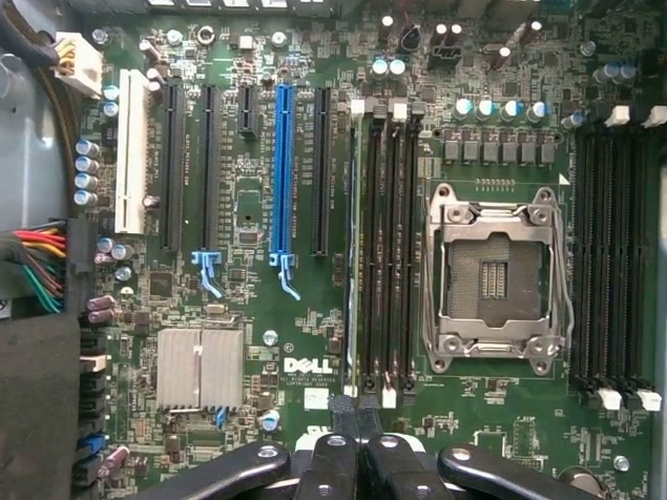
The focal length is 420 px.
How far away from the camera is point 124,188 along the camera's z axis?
216 mm

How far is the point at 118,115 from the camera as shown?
0.739 ft

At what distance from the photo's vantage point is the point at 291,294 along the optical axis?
0.229 m

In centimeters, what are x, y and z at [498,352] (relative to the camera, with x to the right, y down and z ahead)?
(8.9, 5.5, 22.2)

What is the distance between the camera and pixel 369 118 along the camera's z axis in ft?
0.746

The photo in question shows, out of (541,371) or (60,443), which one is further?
(541,371)

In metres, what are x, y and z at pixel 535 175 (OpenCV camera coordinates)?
(0.112, -0.041, 0.229)

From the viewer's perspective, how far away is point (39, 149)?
0.695ft

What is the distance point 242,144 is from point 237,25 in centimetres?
6.7

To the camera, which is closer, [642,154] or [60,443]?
[60,443]

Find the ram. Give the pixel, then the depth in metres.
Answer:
(353,250), 0.211 metres

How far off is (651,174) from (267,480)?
0.256m

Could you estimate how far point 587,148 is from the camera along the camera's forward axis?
22.5 centimetres

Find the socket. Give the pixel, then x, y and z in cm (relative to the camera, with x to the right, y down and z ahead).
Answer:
(497,270), at (9.0, 1.1, 22.7)

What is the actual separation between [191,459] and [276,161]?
0.172 metres

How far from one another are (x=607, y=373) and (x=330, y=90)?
215 millimetres

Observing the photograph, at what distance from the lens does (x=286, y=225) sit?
0.728 feet

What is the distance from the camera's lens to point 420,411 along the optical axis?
0.746 feet

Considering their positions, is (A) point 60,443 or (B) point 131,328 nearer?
(A) point 60,443
